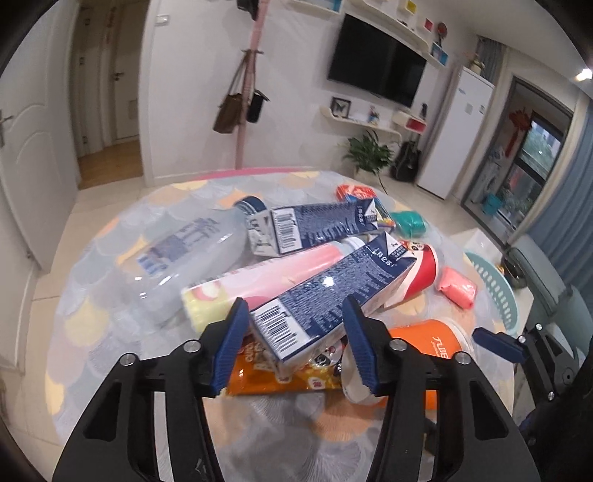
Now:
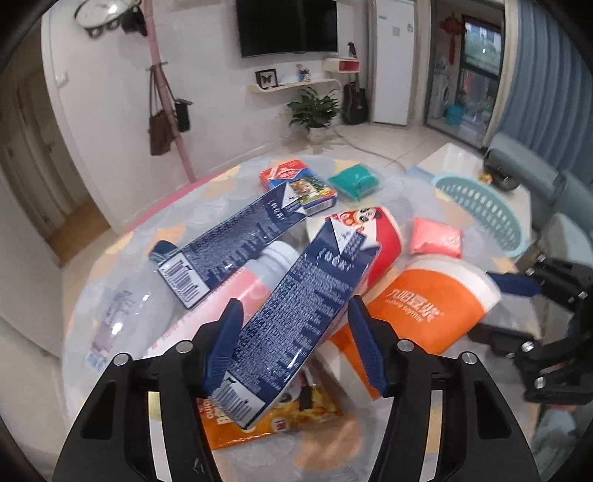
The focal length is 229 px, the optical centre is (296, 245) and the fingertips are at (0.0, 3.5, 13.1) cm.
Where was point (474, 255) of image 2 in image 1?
[481, 312]
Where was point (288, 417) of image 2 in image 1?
[323, 379]
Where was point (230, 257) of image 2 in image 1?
[322, 232]
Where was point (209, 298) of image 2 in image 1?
[298, 253]
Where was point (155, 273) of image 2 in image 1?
[241, 217]
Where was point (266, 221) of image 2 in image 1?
[351, 219]
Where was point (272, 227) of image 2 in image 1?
[354, 226]
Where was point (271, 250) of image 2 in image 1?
[351, 240]
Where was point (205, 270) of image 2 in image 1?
[304, 230]
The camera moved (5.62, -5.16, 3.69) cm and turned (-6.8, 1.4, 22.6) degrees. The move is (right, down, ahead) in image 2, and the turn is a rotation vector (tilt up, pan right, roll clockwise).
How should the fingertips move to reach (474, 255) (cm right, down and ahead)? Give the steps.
Match in image 1: (481, 312)
Lens distortion: too large to triangulate
Depth ≈ 20.7 cm
Right of the camera ≈ 20.9 cm
Down from the camera ≈ 1.2 cm
From the fingertips = (right, down, depth) - fingertips = (20.9, 1.2, 20.7) - (0.0, 3.5, 13.1) = (20.9, -2.3, 7.6) cm
Between the fingers? no
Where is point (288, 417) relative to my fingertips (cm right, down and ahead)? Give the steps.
Match in image 1: (323, 379)
Lens distortion: too large to triangulate
Depth ≈ 12.5 cm
Right of the camera ≈ -0.6 cm
Down from the camera ≈ 11.9 cm
From the fingertips = (right, down, depth) - fingertips = (-0.6, 11.9, 12.5) - (0.0, 3.5, 13.1) = (-0.6, 8.4, -0.6) cm
Between the fingers? no
